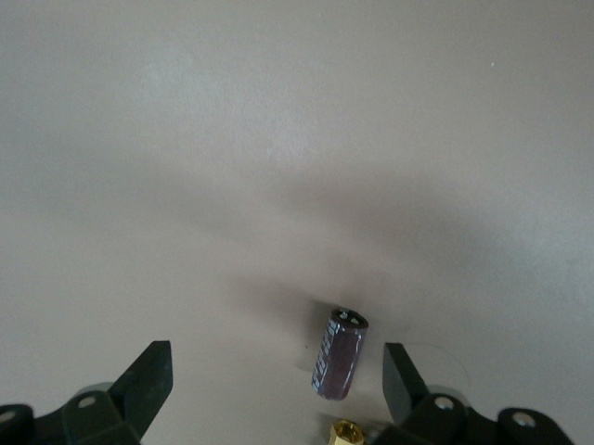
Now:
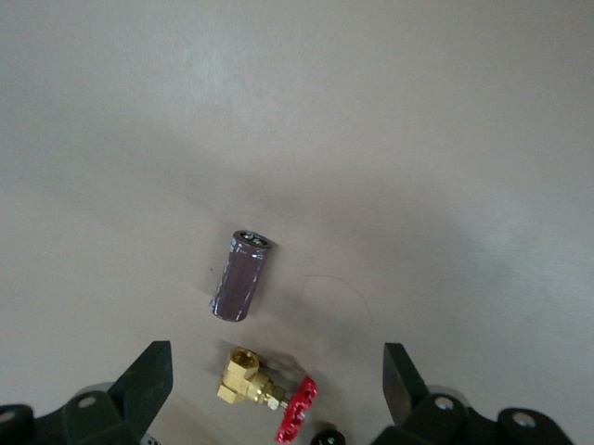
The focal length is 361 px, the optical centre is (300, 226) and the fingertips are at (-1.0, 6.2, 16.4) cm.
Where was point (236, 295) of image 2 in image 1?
[337, 373]
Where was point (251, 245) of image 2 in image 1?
[348, 326]
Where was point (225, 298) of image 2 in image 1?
[326, 376]
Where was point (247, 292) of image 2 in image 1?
[348, 370]
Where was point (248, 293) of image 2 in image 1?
[349, 370]
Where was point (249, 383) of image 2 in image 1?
out of view
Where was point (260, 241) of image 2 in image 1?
[356, 320]
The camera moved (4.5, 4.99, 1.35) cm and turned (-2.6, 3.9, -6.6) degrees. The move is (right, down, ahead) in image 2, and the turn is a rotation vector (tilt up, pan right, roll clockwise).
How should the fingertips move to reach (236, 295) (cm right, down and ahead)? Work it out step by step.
Same point in image 1: (337, 373)
Lens distortion: small
With the camera's turn undone = (337, 373) rotated by (2.6, -3.9, 6.6) degrees = (296, 356)
Shift in y = 356 − 295 = 61 px
Pixels from centre = 356 − 226 = 130 px
Depth = (focal length × move down − pixels from centre × move ahead) ÷ shift = (361 × 4.99 − 130 × 1.35) ÷ 61 = (1801.39 − 175.5) ÷ 61 = 1625.89 ÷ 61 = 26.7 cm
Right of the camera = (x − centre x) × depth ÷ focal length = (236 − 300) × 26.7 ÷ 361 = -4.7 cm
Down from the camera = (y − centre y) × depth ÷ focal length = (295 − 226) × 26.7 ÷ 361 = 5.1 cm
Offset = (right, down, depth) − fingertips = (-4.7, 5.1, 26.7) − (-1.0, 6.2, 16.4) = (-3.7, -1.1, 10.3) cm
Between the fingers? no
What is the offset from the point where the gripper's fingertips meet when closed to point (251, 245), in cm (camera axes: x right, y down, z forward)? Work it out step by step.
Same point in image 1: (348, 326)
Lens distortion: small
With the camera's turn undone = (348, 326) rotated by (2.6, -3.9, 6.6) degrees = (312, 311)
Shift in y = 311 − 245 = 66 px
Pixels from centre = 311 − 226 = 85 px
Depth = (focal length × move down − pixels from centre × move ahead) ÷ shift = (361 × 4.99 − 85 × 1.35) ÷ 66 = (1801.39 − 114.75) ÷ 66 = 1686.64 ÷ 66 = 25.6 cm
Right of the camera = (x − centre x) × depth ÷ focal length = (251 − 300) × 25.6 ÷ 361 = -3.5 cm
Down from the camera = (y − centre y) × depth ÷ focal length = (245 − 226) × 25.6 ÷ 361 = 1.3 cm
Offset = (right, down, depth) − fingertips = (-3.5, 1.3, 25.6) − (-1.0, 6.2, 16.4) = (-2.5, -4.9, 9.2) cm
Between the fingers? no
